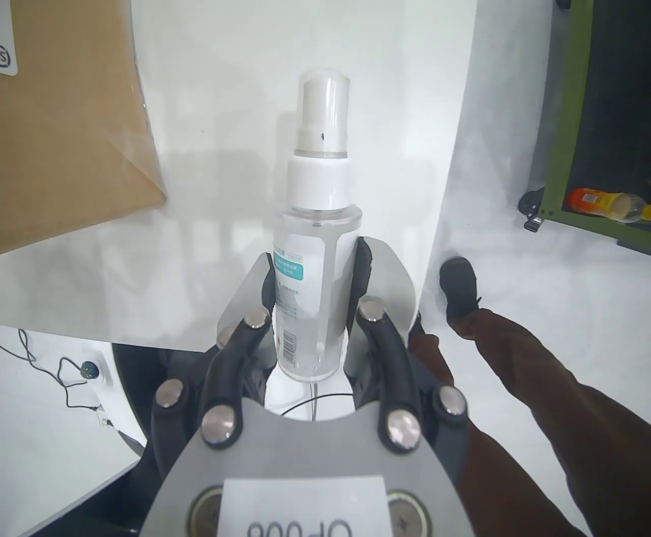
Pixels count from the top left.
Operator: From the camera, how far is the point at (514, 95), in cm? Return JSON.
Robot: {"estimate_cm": 62.2}
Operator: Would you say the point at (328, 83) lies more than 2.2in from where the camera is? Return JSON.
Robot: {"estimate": true}
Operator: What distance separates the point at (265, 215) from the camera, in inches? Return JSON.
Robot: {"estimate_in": 6.0}
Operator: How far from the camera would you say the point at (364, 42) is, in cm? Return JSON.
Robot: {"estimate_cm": 11.6}
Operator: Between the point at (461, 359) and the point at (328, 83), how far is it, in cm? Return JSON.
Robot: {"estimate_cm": 112.5}
